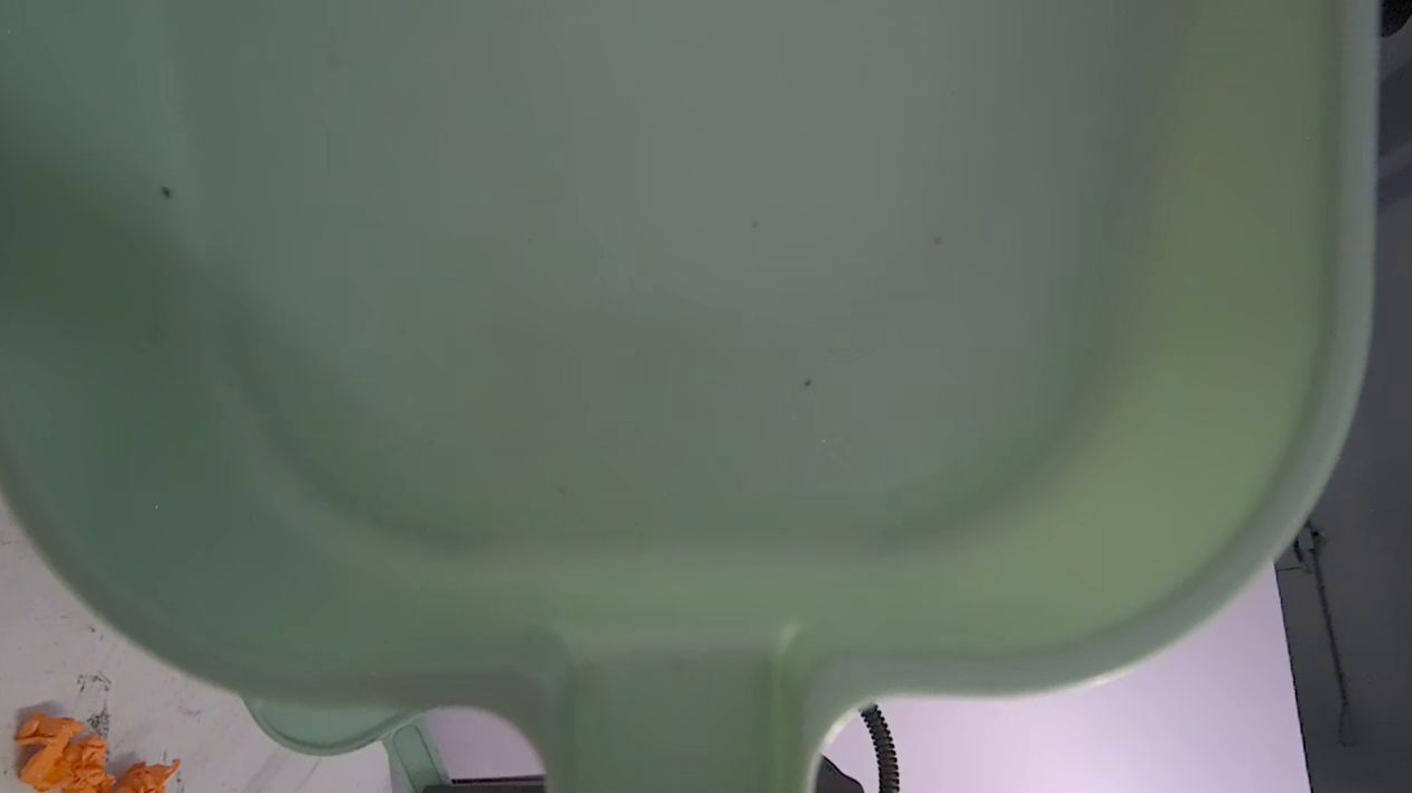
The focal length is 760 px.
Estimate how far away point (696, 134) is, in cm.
9.3
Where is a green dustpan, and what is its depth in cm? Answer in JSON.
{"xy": [658, 291], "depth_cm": 9.6}
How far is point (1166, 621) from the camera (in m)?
0.075
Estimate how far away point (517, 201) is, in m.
0.095
